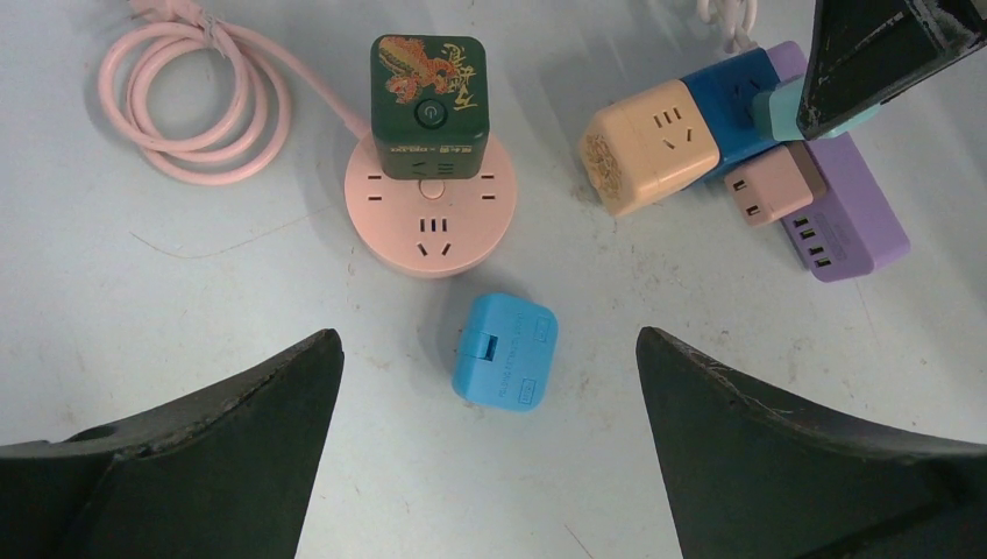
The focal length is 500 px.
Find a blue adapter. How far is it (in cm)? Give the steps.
Pixel: (504, 352)
Opposite edges: (495, 407), (517, 297)
Span in the image = sqrt((517 - 495)^2 + (407 - 297)^2) = 112 px
Physical span ≈ 6.4 cm
Depth = focal length * physical span / span in the image = 500 * 6.4 / 112 = 28.6 cm
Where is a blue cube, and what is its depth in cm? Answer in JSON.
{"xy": [735, 99], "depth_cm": 29.7}
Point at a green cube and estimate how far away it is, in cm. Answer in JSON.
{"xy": [427, 105], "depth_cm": 23.7}
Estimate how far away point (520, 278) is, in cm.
32.4
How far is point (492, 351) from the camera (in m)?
0.289
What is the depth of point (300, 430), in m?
0.117
